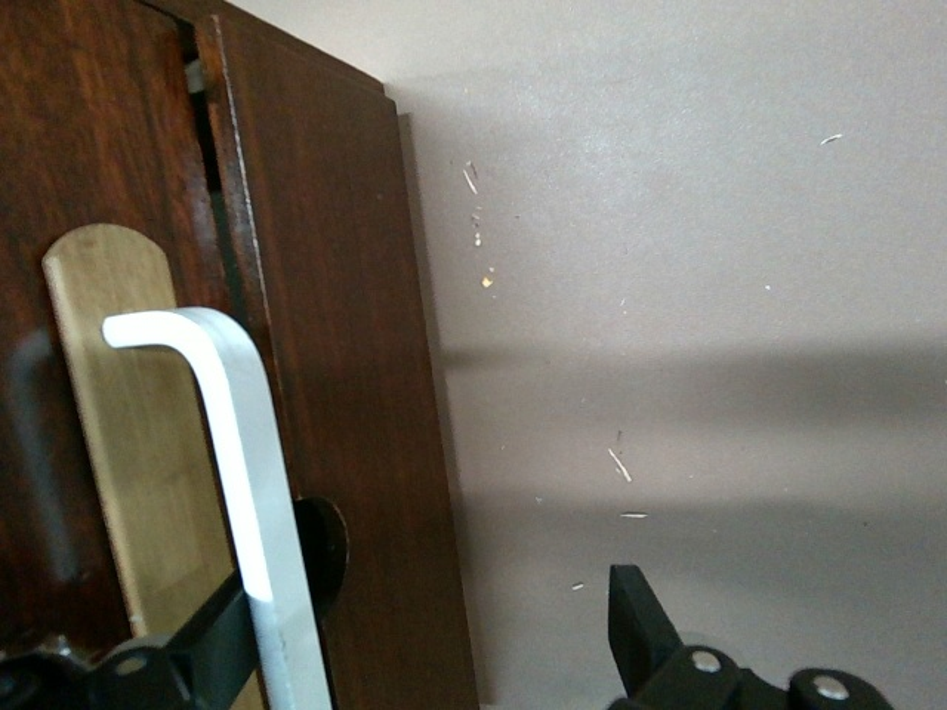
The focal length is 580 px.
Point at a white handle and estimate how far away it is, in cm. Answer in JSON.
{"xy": [222, 355], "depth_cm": 12.2}
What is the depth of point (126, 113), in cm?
13.9
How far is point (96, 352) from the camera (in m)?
0.13
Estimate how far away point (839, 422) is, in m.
0.22
